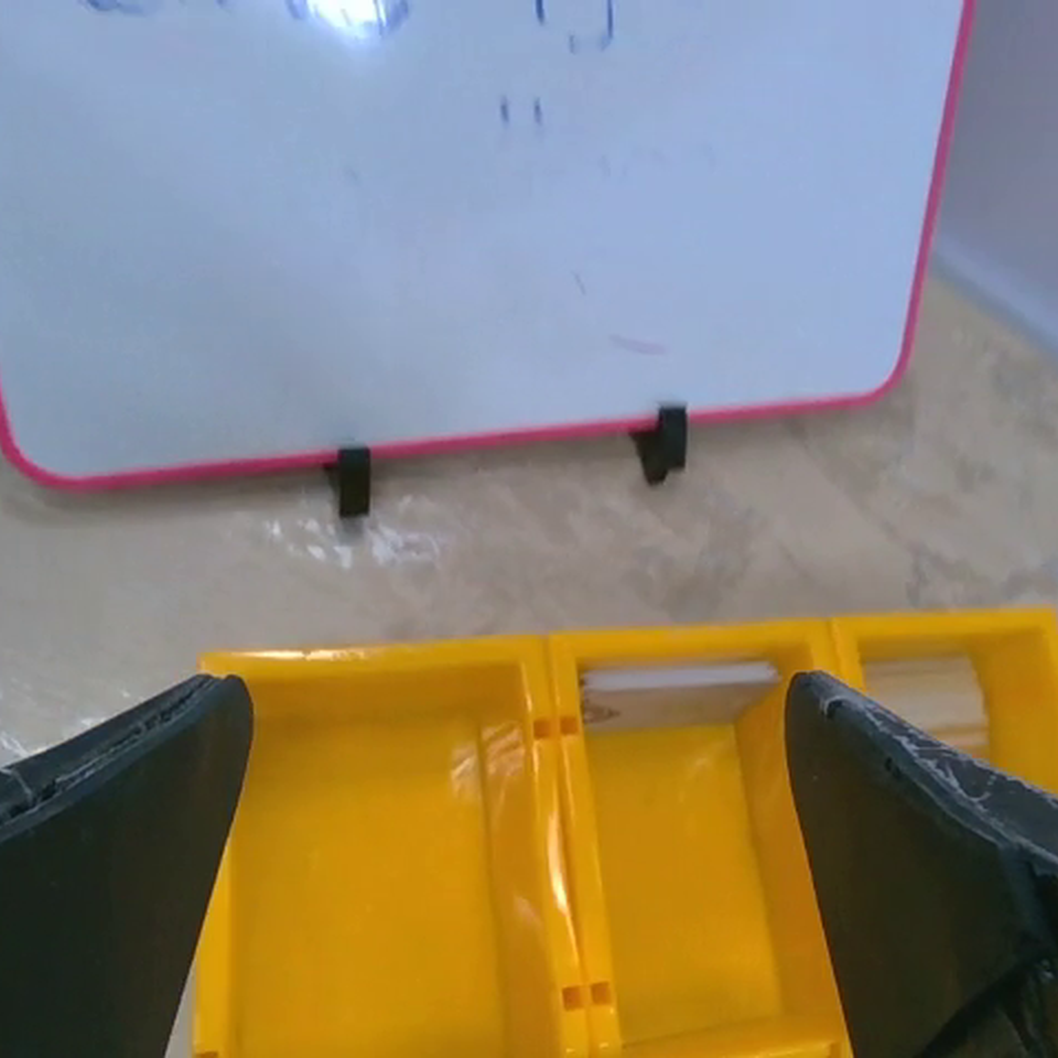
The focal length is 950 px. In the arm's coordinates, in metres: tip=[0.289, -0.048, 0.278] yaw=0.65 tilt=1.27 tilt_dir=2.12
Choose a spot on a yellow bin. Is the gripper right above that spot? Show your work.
Yellow bin: pixel (512, 880)
Where the gripper would land: (346, 855)
Error right in the picture ≈ 0.057 m
Error up in the picture ≈ -0.011 m
Picture right, in the arm's axes = (cos(yaw), sin(yaw)) = (cos(0.65), sin(0.65)) = (0.796, 0.605)
Picture up, in the arm's axes = (-sin(yaw), cos(yaw)) = (-0.605, 0.796)
Move = error right × picture right + error up × picture up = 0.057 × (0.796, 0.605) + (-0.011) × (-0.605, 0.796) = (0.052, 0.026) m
Goal = tip + move = (0.289, -0.048) + (0.052, 0.026) = (0.341, -0.022) m
Length of the move = √(0.052² + 0.026²) = 0.058 m
Lined up (within 0.02 m)? 0.058 ≥ 0.02, so no
